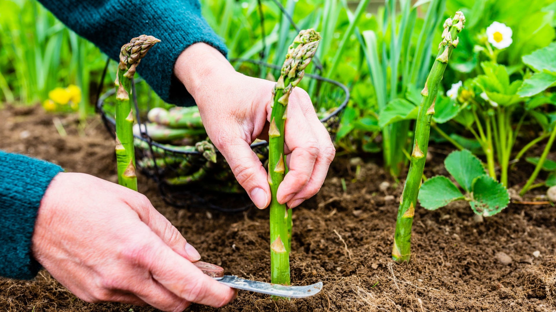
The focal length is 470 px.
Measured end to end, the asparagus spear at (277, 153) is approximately 19.1 centimeters.
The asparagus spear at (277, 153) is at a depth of 36.0 centimeters.
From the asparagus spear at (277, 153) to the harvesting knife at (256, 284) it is 10.1 centimeters.
